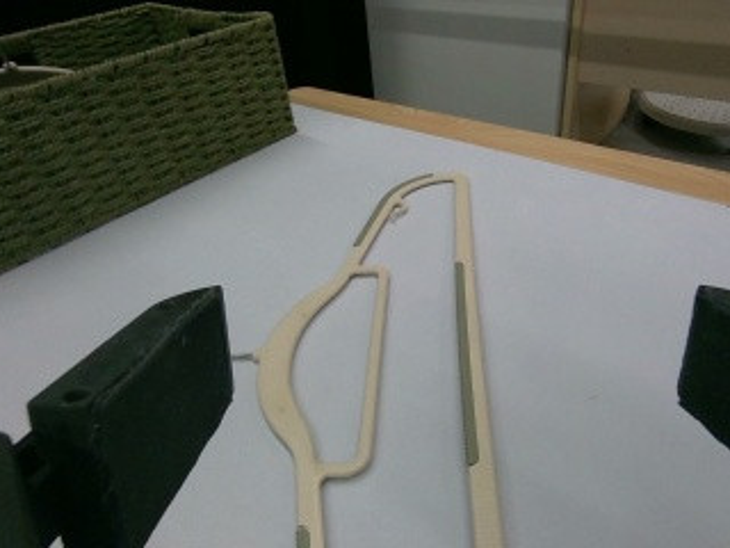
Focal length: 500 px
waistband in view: no
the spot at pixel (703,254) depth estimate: 30.6 cm
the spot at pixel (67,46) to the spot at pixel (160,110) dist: 25.3 cm
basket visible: yes
